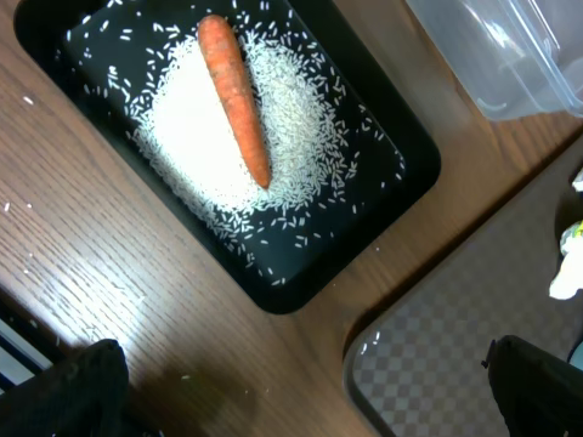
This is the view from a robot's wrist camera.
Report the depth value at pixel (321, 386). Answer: 341 millimeters
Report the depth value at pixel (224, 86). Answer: 289 millimeters
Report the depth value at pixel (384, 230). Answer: 325 millimeters
